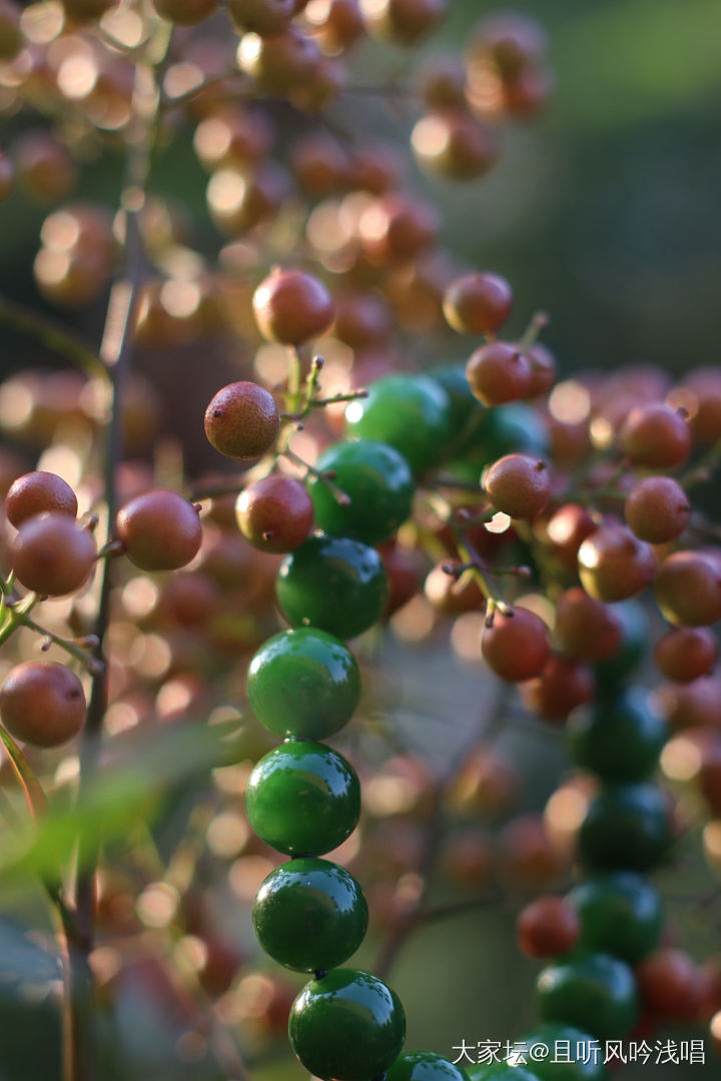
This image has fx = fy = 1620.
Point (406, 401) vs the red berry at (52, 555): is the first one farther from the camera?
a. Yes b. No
a
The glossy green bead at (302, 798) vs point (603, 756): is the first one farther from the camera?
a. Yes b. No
b
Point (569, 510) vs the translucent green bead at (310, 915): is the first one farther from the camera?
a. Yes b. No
a
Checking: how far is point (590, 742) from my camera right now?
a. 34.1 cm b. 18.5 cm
b
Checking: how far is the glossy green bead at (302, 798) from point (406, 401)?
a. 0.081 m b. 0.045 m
b
